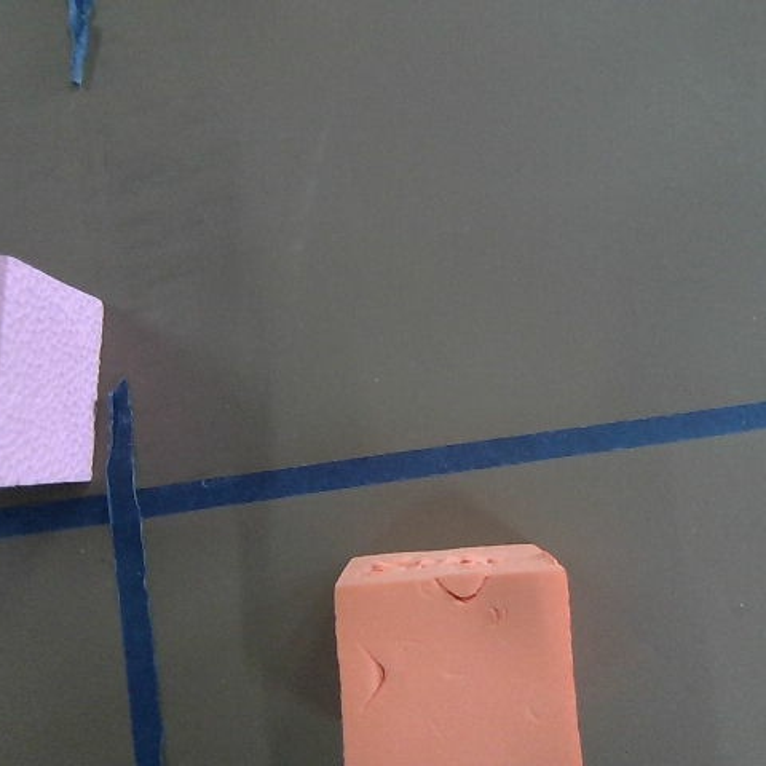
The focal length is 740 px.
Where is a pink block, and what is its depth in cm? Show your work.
Location: (35, 326)
Edge pixels: (39, 272), (39, 482)
Size in the image = 482 − 272 = 210 px
Physical size ≈ 5.8 cm
Depth = focal length × physical size ÷ size in the image = 740 × 5.8 ÷ 210 = 20.4 cm
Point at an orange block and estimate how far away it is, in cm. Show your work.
Location: (450, 637)
Edge pixels: (340, 669), (570, 653)
Size in the image = √((570 − 340)² + (669 − 653)²) = 231 px
Physical size ≈ 5.9 cm
Depth = focal length × physical size ÷ size in the image = 740 × 5.9 ÷ 231 = 18.9 cm
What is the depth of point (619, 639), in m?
0.250
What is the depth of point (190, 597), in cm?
23.8
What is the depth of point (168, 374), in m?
0.245
